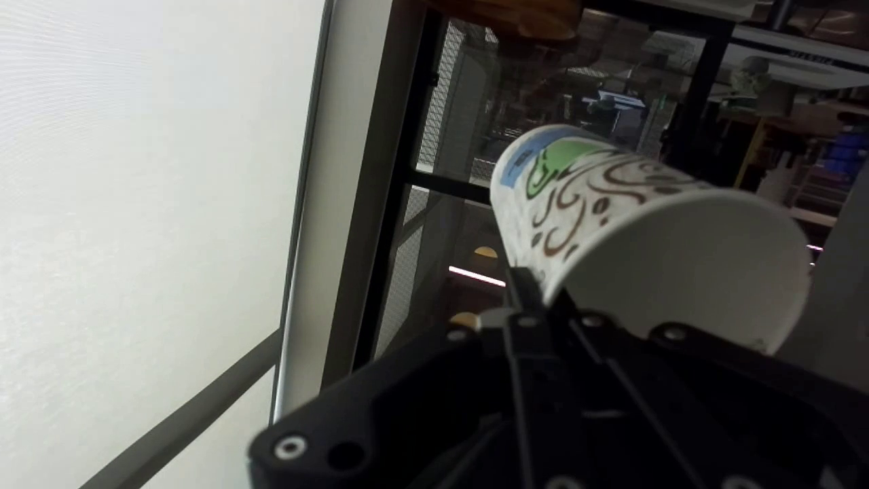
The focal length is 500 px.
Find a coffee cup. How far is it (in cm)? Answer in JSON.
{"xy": [576, 194], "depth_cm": 15.8}
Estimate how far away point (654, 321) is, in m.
0.20
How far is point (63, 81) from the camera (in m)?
0.49
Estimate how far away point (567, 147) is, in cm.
18.6
